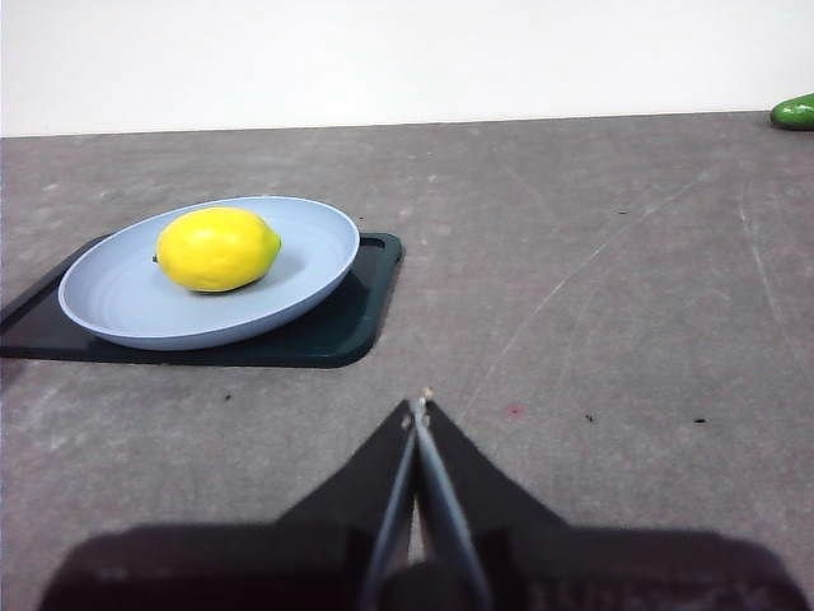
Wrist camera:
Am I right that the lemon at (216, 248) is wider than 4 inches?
no
